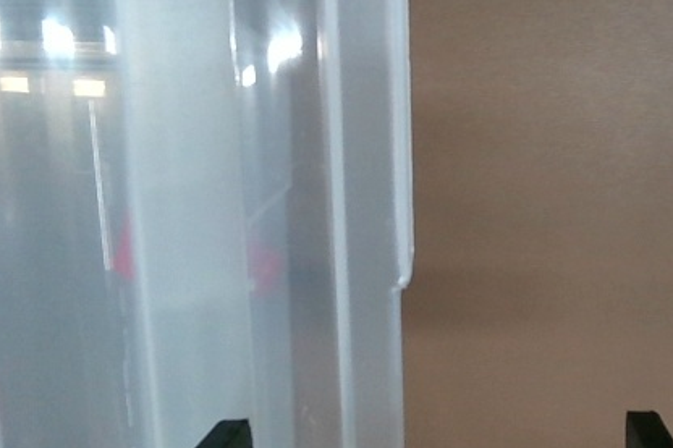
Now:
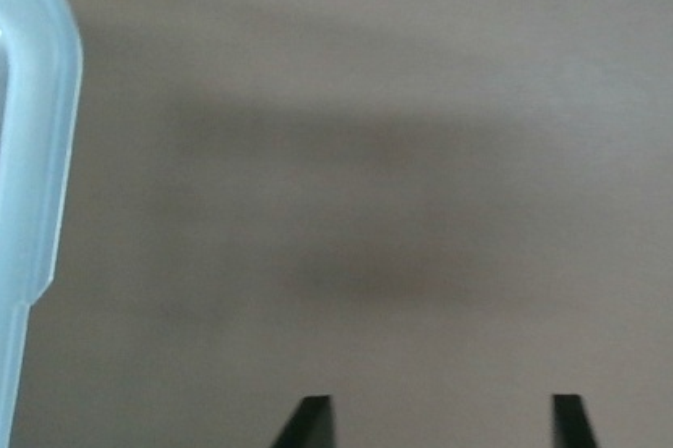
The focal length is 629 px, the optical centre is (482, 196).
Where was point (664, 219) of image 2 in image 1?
out of view
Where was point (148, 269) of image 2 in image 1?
out of view
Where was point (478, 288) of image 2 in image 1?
out of view
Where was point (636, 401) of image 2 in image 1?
out of view
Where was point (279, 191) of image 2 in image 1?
out of view
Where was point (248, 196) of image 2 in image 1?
out of view
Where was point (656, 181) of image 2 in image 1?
out of view
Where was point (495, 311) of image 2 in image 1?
out of view
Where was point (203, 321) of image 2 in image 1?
out of view
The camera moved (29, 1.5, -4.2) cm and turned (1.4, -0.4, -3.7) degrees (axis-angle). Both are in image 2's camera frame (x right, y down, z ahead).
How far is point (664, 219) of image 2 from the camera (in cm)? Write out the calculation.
Same point in image 1: out of view, so can't triangulate
Depth ≈ 35.6 cm
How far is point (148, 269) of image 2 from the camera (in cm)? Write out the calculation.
Same point in image 1: out of view, so can't triangulate
Depth ≈ 35.9 cm
